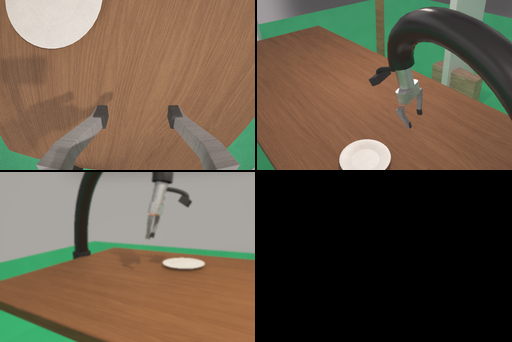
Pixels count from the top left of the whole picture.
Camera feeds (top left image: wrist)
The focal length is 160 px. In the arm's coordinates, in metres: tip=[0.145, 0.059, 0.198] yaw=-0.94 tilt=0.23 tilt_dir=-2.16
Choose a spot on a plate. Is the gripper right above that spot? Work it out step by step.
Plate: pixel (53, 15)
Where the gripper would land: (131, 54)
Gap right in the image ≈ -0.115 m
Gap up in the image ≈ 0.073 m
Image right, in the arm's axes = (cos(yaw), sin(yaw)) = (cos(-0.94), sin(-0.94)) = (0.590, -0.808)
Image up, in the arm's axes = (-sin(yaw), cos(yaw)) = (0.808, 0.590)
Move = gap right * image right + gap up * image up = -0.115 * (0.590, -0.808) + 0.073 * (0.808, 0.590) = (-0.009, 0.136) m
New position = tip + move = (0.145, 0.059) + (-0.009, 0.136) = (0.136, 0.195) m
Length of the move = sqrt((-0.009)^2 + 0.136^2) = 0.136 m
Lined up (within 0.02 m)? 0.136 >= 0.02, so no
